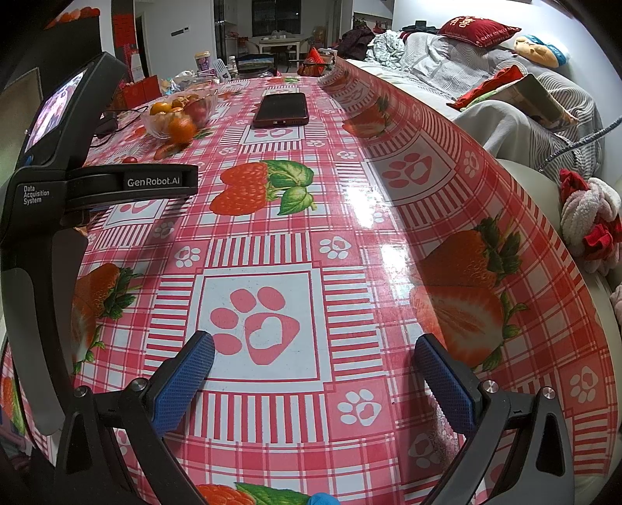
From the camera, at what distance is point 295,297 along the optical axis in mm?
127

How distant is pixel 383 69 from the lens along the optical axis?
50.69 inches

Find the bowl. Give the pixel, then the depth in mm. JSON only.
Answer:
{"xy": [156, 126], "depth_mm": 237}

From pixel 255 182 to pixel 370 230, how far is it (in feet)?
0.338

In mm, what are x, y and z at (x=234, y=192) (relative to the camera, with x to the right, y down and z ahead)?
(-65, -59, 181)

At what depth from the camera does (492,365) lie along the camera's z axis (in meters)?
0.087

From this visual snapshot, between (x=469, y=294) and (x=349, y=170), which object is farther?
(x=349, y=170)

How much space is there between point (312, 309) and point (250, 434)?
0.230ft

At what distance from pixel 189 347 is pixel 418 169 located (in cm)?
19.9

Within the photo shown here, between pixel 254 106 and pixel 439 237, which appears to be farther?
pixel 254 106

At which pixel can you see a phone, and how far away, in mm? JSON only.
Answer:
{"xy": [282, 110], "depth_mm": 284}

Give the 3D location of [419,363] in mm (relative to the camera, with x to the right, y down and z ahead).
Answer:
(50, 46, 99)

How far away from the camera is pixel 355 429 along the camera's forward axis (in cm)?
8.6

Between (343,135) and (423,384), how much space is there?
257mm

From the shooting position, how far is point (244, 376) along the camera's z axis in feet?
0.331

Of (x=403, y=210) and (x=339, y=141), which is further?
(x=339, y=141)

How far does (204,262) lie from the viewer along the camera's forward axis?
13.9 centimetres

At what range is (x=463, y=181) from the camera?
0.131 m

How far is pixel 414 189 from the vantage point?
168 mm
